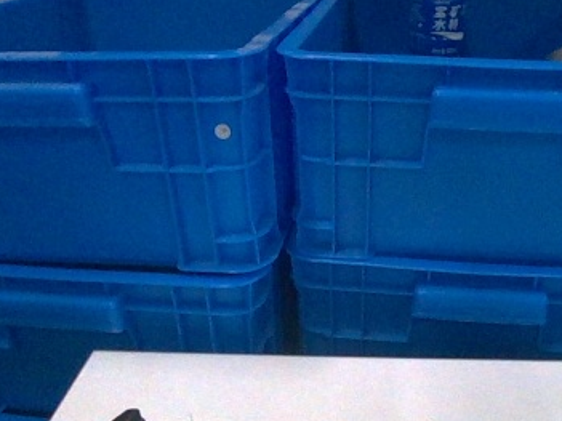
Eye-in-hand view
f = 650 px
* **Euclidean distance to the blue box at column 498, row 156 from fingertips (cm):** 38.3
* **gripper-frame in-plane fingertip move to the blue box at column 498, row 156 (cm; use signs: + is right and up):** 9.1, -9.1
